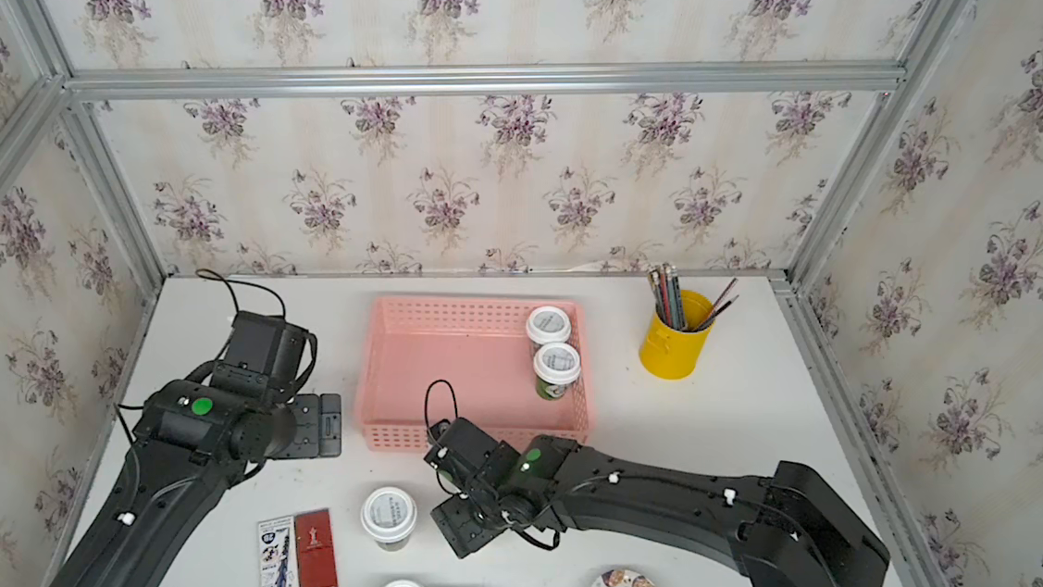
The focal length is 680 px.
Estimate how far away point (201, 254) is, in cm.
122.7
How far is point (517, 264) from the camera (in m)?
1.259
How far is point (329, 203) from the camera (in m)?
1.154
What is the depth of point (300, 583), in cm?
86.7
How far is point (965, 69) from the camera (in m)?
0.893
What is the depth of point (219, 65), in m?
0.970
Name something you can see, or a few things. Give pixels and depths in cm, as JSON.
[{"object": "yellow pencil cup", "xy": [664, 352], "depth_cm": 103.0}, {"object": "pencils in cup", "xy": [668, 292], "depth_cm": 101.0}]
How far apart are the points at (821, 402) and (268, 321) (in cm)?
89.2
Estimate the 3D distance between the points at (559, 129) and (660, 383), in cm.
43.4
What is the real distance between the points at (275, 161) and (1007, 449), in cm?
109.4
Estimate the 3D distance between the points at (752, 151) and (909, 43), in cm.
23.9
